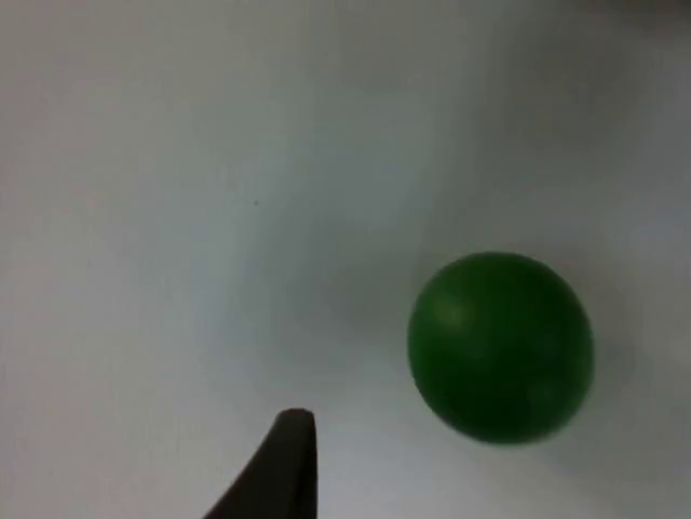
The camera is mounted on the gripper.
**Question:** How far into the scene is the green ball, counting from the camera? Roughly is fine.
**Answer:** Estimated at 14cm.

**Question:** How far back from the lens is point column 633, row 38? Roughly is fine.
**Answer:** It's about 18cm away.

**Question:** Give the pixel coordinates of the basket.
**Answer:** I can't tell, because I don't see any basket.

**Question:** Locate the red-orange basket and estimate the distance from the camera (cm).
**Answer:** I'd need a view that shows the red-orange basket, and this one doesn't.

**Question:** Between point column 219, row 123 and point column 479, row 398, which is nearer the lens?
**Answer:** Should be point column 479, row 398.

